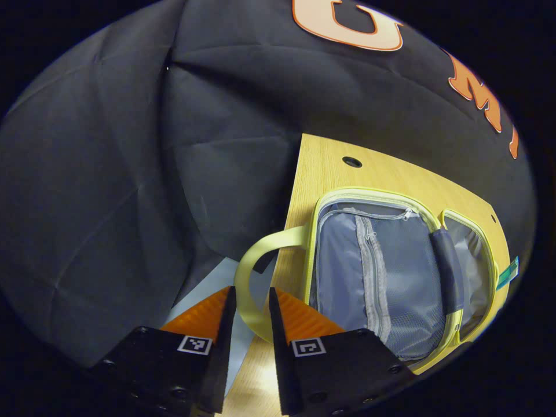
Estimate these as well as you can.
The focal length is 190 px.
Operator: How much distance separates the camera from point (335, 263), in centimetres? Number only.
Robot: 20
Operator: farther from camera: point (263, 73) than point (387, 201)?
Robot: yep
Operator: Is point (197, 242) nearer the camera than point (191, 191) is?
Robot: nope
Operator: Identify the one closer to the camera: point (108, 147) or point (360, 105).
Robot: point (108, 147)
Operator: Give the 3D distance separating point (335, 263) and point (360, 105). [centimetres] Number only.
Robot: 47
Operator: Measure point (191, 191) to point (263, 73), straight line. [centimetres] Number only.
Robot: 43
